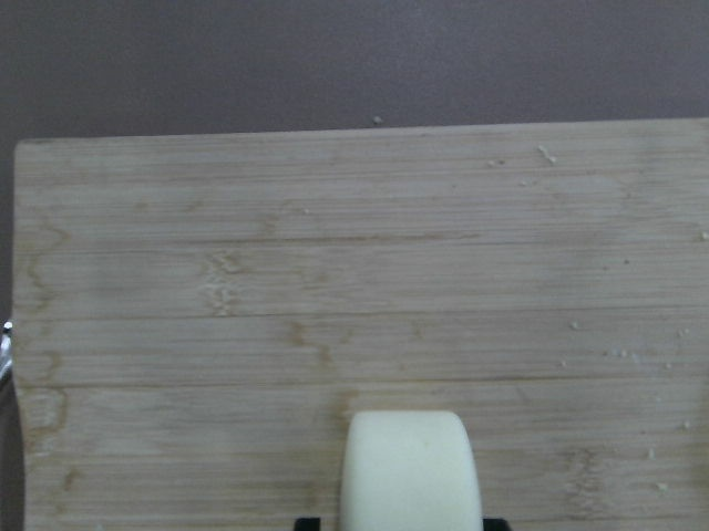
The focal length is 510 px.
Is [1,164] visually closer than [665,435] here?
No

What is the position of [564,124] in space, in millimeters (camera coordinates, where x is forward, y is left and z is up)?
(176, -72, 48)

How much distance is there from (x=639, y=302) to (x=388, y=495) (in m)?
0.108

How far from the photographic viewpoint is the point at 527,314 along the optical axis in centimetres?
17.1

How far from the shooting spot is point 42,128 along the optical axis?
7.74 inches

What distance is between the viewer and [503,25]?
0.196 meters

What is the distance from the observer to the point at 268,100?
19.5 cm

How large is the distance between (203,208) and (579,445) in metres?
0.148

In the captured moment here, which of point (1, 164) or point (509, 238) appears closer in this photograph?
point (509, 238)

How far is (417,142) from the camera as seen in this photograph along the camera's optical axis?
6.93 inches

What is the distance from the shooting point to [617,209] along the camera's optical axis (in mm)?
173

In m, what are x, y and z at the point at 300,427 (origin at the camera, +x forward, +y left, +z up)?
(0.170, 0.018, -0.054)

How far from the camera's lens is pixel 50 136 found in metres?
0.196

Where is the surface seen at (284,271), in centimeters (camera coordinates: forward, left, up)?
(17.3, 2.4, -0.3)

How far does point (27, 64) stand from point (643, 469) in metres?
0.268

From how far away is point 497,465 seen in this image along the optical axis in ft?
0.550

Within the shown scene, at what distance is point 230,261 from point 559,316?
0.112m

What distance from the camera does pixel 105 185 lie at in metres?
0.177

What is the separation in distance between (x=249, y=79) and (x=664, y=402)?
18.6cm

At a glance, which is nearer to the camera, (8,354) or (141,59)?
(8,354)

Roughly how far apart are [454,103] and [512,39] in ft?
0.111
